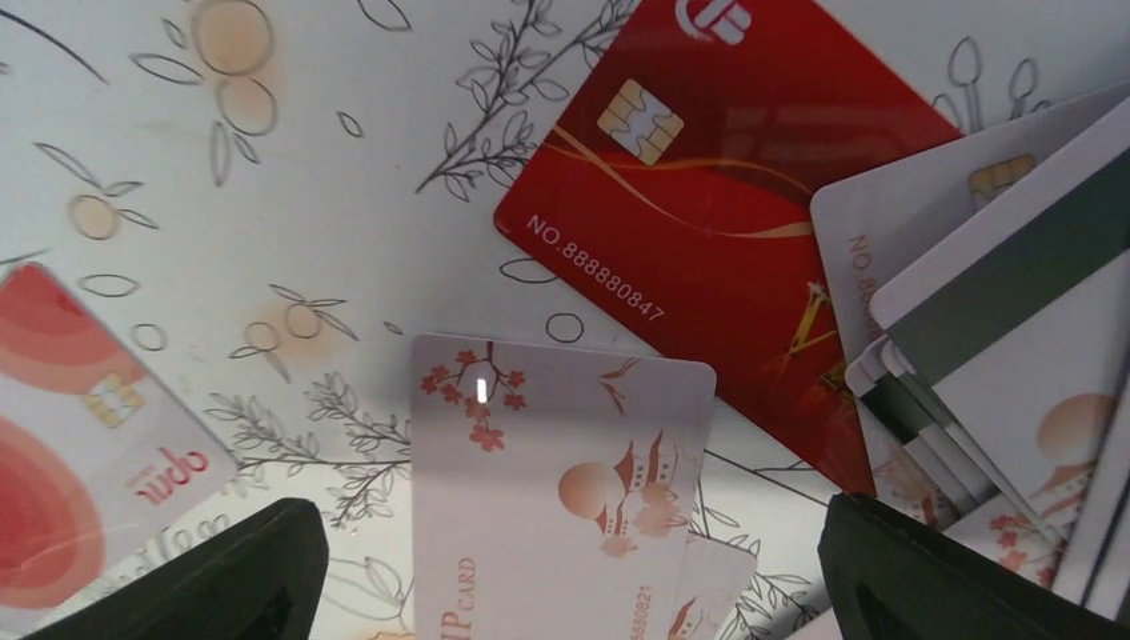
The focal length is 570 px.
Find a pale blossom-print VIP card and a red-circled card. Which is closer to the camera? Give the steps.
Pale blossom-print VIP card: at (559, 432), depth ≈ 10.5 cm
Red-circled card: at (740, 107), depth ≈ 8.4 cm
Depths: 8.4 < 10.5
Closer: red-circled card
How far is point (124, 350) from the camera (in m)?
0.108
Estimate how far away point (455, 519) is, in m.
0.114
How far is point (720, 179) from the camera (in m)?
0.088
